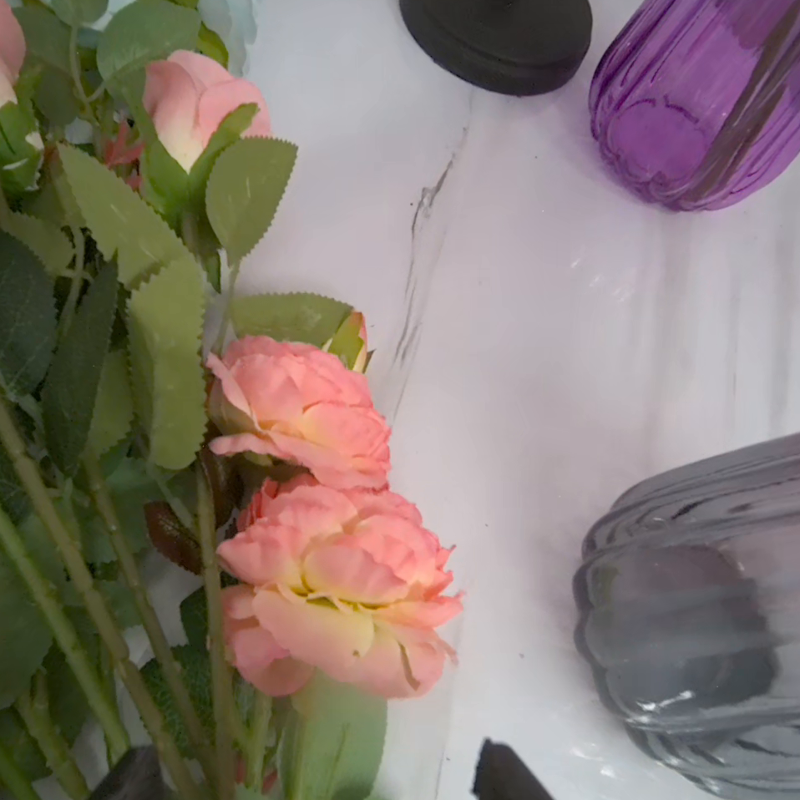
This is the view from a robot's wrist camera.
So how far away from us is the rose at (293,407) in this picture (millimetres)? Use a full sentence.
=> In camera coordinates, the rose at (293,407) has a depth of 149 millimetres.
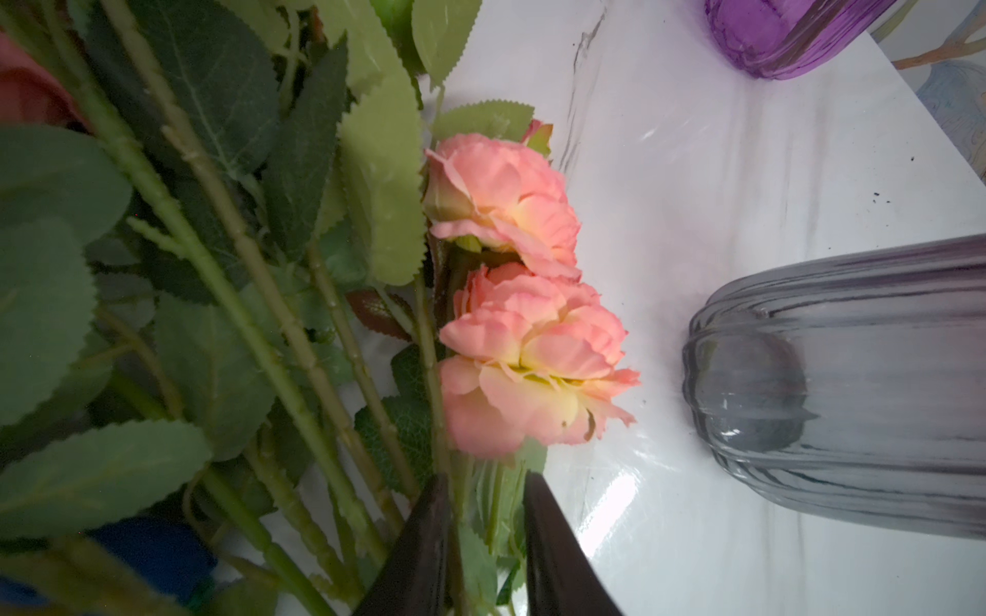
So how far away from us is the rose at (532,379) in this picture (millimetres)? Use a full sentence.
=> In camera coordinates, the rose at (532,379) has a depth of 95 millimetres.
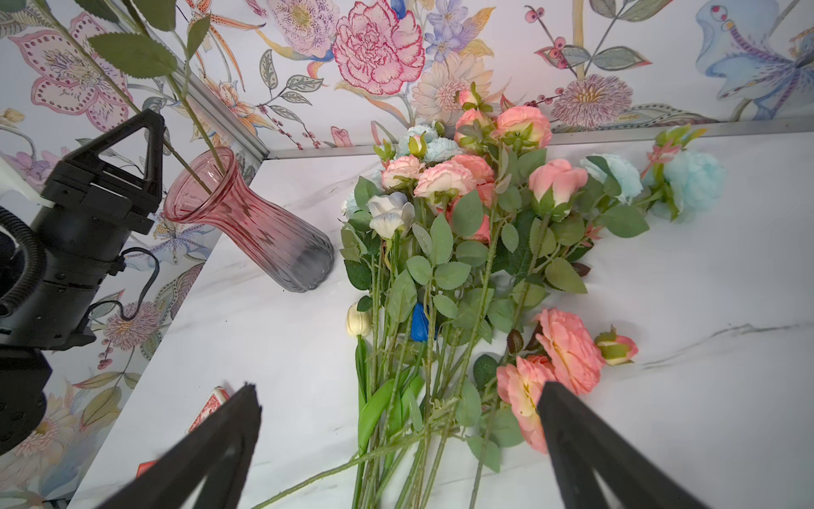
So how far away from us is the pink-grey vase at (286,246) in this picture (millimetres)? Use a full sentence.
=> In camera coordinates, the pink-grey vase at (286,246) has a depth of 392 millimetres.
